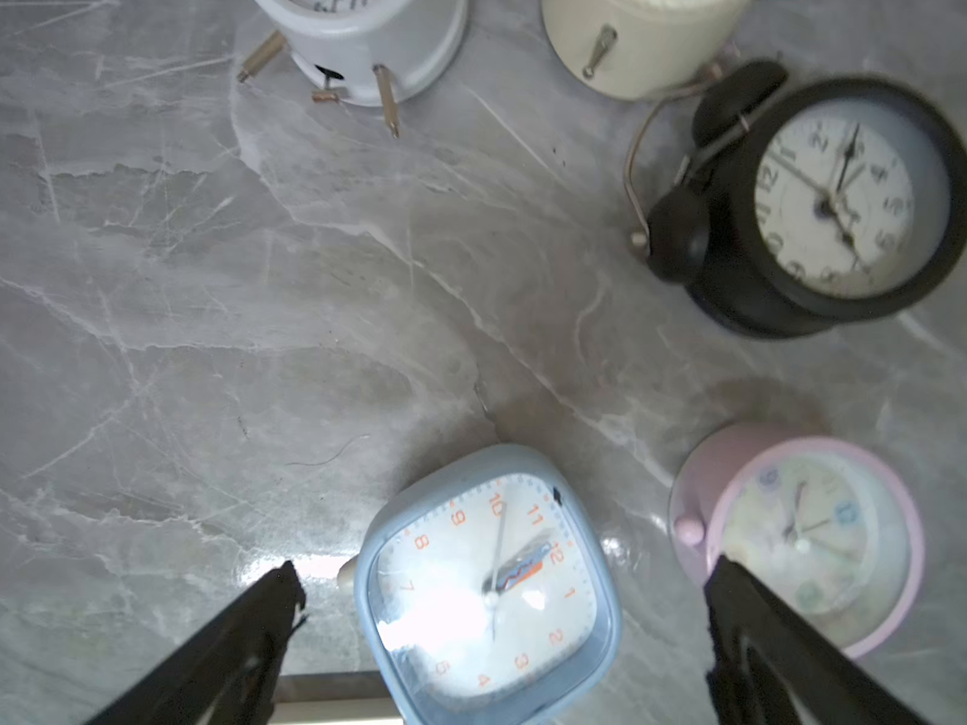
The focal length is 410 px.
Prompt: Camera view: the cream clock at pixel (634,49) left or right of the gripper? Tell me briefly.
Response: Right, judging by the image.

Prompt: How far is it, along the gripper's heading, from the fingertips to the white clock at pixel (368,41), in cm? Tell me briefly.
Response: Roughly 12.6 centimetres ahead of the tips.

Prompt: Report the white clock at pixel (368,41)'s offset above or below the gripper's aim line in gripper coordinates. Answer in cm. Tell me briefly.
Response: The gripper should go 11.8 centimetres up.

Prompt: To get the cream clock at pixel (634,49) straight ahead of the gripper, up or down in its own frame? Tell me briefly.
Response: It's up in the gripper's frame.

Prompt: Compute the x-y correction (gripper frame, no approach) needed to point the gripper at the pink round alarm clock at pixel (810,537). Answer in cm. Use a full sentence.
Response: It's 13.0 centimetres to the right and 5.1 centimetres down in the gripper's frame.

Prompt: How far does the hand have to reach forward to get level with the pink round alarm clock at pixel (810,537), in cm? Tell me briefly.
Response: Still 6.0 centimetres.

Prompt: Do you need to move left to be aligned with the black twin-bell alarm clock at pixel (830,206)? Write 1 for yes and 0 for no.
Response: 0

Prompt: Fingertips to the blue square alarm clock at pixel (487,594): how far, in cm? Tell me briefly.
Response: It's 7.7 centimetres.

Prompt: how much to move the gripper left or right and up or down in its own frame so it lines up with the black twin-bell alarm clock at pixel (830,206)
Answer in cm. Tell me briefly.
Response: You'd move 12.4 centimetres to the right and 6.6 centimetres up.

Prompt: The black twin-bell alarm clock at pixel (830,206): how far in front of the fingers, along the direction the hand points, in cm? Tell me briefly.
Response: 9.8 centimetres.

